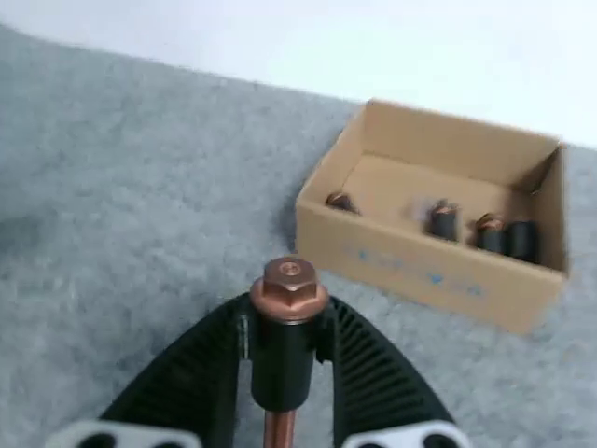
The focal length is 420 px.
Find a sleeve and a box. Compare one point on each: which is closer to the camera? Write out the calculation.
Sleeve: pixel (281, 359), depth ~ 11.7 cm
Box: pixel (420, 271), depth ~ 24.0 cm
Compare the depths: 11.7 < 24.0
Closer: sleeve
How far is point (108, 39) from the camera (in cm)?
53.1
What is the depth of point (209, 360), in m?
0.10
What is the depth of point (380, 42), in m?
0.41
